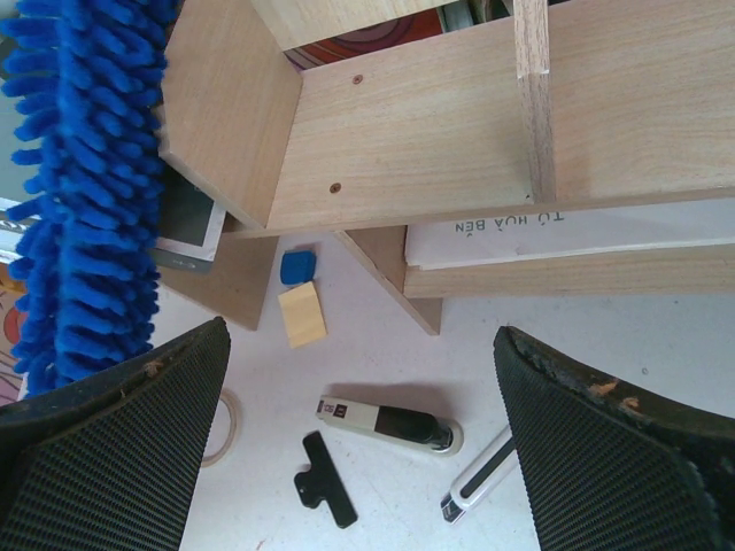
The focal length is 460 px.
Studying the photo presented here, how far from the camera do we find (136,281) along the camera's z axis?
0.237 m

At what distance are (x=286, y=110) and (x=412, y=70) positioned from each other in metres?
0.097

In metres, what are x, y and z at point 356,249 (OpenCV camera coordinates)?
(-0.007, -0.022, 0.323)

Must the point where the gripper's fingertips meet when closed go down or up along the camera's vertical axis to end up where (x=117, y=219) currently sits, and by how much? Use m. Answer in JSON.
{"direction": "up", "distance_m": 0.047}

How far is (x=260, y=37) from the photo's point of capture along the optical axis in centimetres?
31.2

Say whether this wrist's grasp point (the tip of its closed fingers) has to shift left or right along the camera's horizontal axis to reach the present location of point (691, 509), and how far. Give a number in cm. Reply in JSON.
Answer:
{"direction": "right", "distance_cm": 4.6}

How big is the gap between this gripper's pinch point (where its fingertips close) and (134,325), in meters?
0.150

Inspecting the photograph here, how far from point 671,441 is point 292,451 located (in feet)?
1.626

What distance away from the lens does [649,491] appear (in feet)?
0.228

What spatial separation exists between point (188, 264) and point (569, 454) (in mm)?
258

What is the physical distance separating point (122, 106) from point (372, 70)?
0.605 feet

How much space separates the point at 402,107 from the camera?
0.306m

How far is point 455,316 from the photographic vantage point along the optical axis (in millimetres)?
499

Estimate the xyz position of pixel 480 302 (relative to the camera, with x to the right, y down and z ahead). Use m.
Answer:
(0.124, 0.024, 0.494)

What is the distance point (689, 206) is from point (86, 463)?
14.31 inches

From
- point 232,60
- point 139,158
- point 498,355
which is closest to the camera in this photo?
point 498,355

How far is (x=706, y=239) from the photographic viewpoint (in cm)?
29.9

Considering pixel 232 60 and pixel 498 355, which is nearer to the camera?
pixel 498 355

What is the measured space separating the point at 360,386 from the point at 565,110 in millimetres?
356

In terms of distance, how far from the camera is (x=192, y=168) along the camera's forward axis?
25.3cm

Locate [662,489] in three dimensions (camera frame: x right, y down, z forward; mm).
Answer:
(44, 31, 67)

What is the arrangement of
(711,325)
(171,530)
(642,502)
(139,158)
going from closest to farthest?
(642,502)
(171,530)
(139,158)
(711,325)

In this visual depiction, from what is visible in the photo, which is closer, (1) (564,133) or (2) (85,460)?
(2) (85,460)

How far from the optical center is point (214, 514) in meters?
0.520

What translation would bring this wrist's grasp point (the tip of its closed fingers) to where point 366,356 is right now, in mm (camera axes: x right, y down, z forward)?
(2, 70, 373)

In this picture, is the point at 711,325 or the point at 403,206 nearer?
the point at 403,206

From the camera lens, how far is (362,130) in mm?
313
